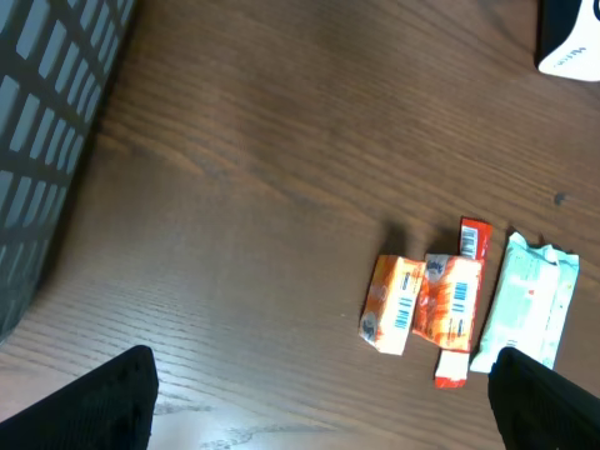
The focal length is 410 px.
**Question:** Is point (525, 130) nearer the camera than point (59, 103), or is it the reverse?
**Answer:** point (59, 103)

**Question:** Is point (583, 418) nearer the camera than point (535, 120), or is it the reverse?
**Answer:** point (583, 418)

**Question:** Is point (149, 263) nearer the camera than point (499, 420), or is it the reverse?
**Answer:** point (499, 420)

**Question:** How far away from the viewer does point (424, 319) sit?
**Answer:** 34.0 centimetres

